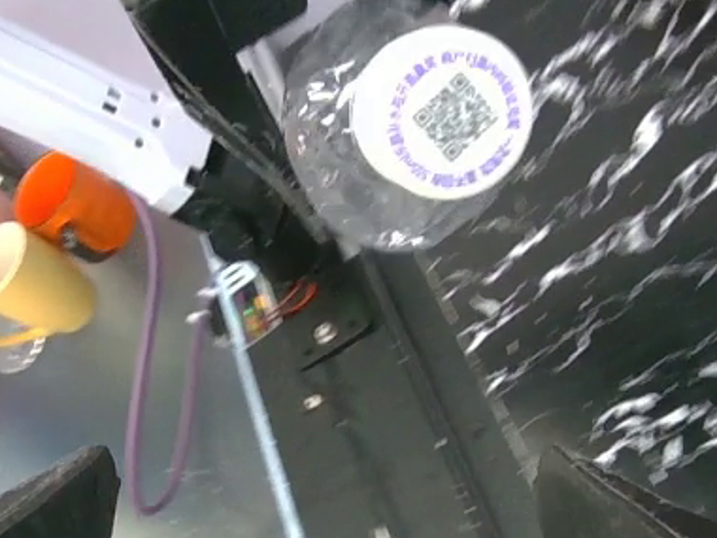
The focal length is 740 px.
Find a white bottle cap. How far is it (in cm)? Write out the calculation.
Pixel: (444, 108)
Edge pixels: (442, 25), (442, 199)
Apparent size = 199 - 25 = 174 px
Physical size ≈ 3.2 cm
Depth = focal length * physical size / apparent size = 740 * 3.2 / 174 = 13.6 cm
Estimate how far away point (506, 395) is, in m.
0.486
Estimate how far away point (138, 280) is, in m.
0.718
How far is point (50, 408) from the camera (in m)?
0.721
